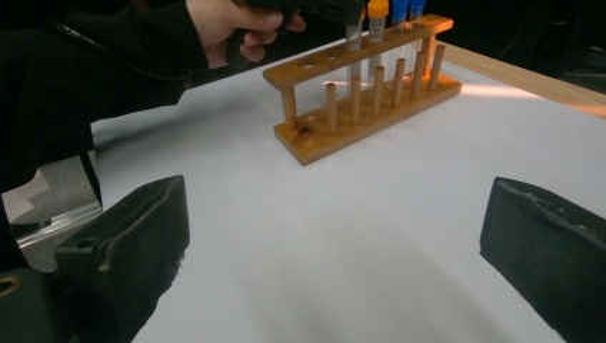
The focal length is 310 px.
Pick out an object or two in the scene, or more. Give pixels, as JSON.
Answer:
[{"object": "rack", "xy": [365, 92]}]

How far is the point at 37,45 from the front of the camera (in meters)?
0.288

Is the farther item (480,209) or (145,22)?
(145,22)

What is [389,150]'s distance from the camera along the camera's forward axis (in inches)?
13.09

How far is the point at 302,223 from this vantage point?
27.3 cm

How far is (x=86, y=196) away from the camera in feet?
4.182

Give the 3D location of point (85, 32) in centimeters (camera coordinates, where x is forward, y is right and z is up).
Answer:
(29.6, -20.8, 13.3)

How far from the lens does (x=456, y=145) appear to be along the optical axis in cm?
32.8

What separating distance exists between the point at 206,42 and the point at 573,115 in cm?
41.1

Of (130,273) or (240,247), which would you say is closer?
(130,273)

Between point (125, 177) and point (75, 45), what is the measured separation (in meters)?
0.139

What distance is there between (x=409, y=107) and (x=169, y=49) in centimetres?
27.2

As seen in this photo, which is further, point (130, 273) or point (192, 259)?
point (192, 259)

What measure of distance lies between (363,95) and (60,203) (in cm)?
140.0

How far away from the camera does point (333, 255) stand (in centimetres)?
24.7

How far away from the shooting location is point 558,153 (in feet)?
0.998

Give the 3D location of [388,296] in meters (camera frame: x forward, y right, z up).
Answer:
(0.218, 0.060, -0.088)

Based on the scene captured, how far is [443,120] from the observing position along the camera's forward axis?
1.189ft
